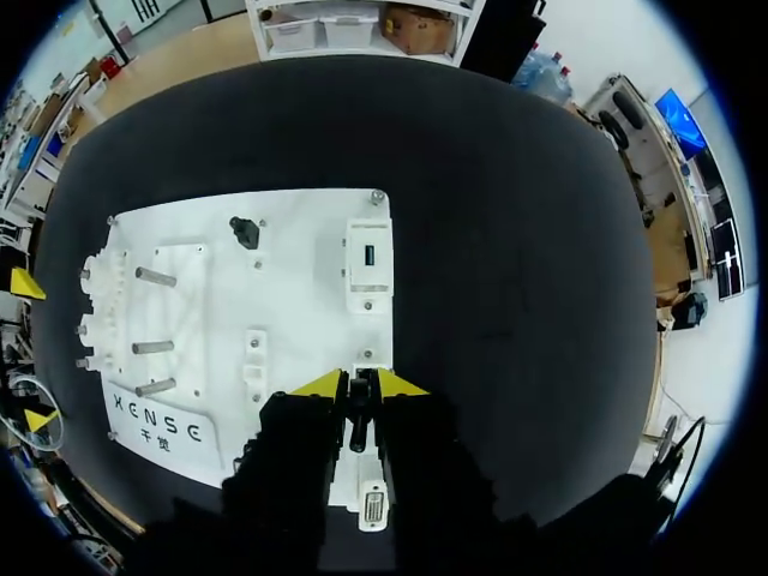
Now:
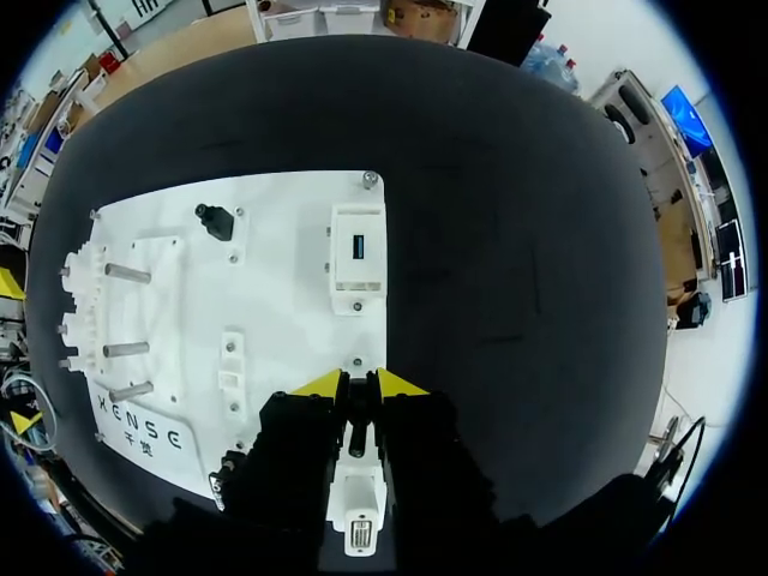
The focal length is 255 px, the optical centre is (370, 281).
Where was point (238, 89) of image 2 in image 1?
[251, 106]
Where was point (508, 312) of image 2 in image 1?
[499, 311]
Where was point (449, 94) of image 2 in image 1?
[446, 113]
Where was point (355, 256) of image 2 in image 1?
[367, 263]
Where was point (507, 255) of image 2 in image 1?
[497, 260]
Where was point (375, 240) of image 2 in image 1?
[383, 250]
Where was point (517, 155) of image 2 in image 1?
[508, 169]
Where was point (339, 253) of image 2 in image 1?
[353, 261]
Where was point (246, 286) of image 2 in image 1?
[269, 289]
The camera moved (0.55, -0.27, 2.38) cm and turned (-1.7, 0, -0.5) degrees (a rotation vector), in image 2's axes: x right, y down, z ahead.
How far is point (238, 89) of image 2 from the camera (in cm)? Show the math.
In image 1: (251, 106)
Lens distortion: too large to triangulate
Depth by eye ≈ 16.7 cm
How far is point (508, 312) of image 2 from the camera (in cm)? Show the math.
In image 1: (499, 311)
Lens distortion: too large to triangulate
Depth by eye ≈ 15.6 cm
